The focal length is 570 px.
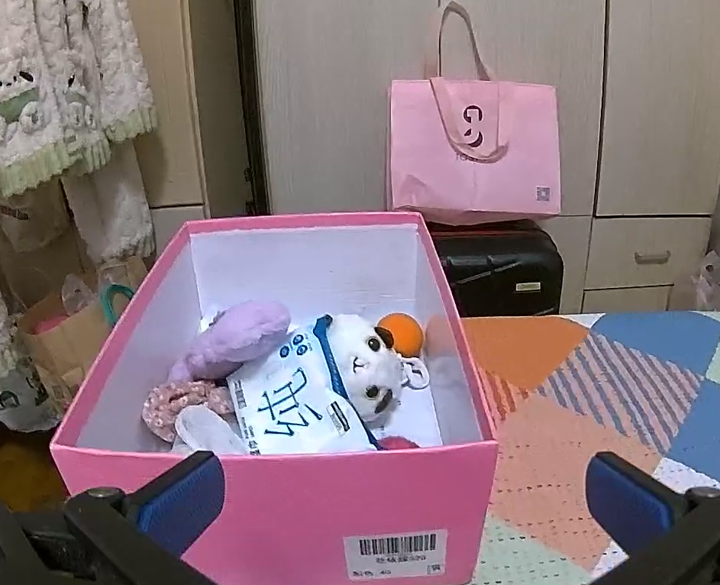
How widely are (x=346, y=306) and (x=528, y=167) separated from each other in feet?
2.10

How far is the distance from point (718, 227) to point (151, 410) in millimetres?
1364

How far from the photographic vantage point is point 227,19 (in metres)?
1.25

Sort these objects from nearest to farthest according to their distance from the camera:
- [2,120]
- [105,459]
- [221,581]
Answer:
[105,459] < [221,581] < [2,120]

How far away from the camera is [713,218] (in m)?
1.22

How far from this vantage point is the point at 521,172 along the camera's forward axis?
3.314 feet

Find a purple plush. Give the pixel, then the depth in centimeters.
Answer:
(240, 334), 34.2 centimeters

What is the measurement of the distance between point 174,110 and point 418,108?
0.55m

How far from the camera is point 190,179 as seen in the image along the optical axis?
1.26m

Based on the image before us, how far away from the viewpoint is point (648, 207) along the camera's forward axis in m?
1.20

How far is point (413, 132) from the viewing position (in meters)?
1.02

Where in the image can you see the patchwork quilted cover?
(660, 403)

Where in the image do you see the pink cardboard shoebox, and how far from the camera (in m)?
[271, 502], 0.238 m

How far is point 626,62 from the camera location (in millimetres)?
1046

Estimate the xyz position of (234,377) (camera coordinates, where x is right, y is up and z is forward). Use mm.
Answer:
(-85, -56, 373)

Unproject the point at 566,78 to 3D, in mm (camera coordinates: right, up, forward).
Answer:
(420, 449, 1064)

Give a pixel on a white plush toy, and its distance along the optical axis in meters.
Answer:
(370, 361), 0.375 meters

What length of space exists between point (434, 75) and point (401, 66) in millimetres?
66

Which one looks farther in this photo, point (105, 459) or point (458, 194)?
point (458, 194)

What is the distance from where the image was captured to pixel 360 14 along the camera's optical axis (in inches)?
39.47

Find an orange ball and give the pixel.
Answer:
[402,334]

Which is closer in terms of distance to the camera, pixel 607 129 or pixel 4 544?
pixel 4 544
